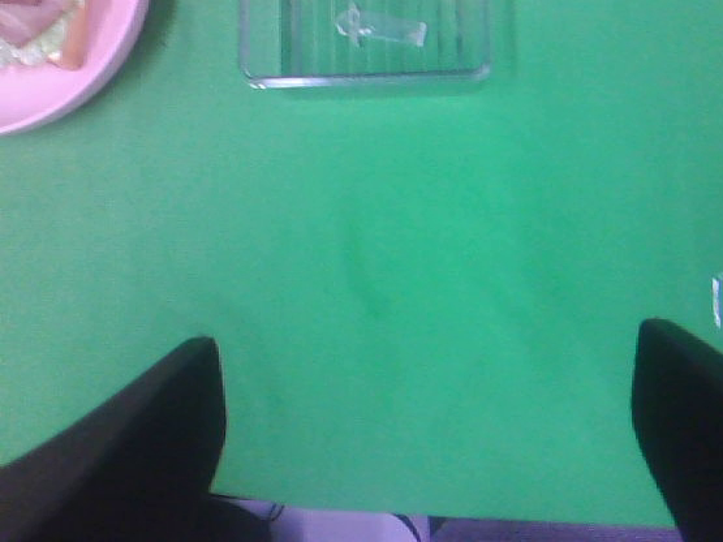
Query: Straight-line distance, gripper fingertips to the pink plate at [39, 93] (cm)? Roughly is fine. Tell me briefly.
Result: It's 37 centimetres.
